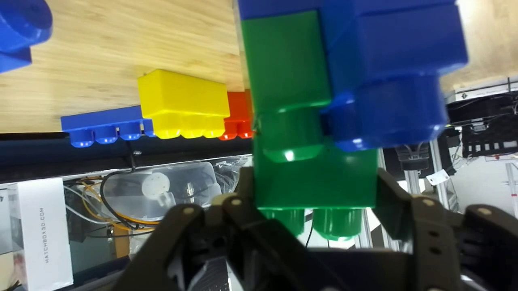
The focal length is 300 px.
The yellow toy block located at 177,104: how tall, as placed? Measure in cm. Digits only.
5.5
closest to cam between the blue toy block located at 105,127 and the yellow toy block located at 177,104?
yellow toy block
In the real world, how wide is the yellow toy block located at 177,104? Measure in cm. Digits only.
6.1
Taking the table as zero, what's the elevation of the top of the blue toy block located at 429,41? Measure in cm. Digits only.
7.6
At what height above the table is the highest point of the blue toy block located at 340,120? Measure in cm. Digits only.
9.7
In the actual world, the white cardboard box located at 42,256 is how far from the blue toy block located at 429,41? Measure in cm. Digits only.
70.4
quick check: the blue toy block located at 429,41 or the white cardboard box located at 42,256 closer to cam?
blue toy block
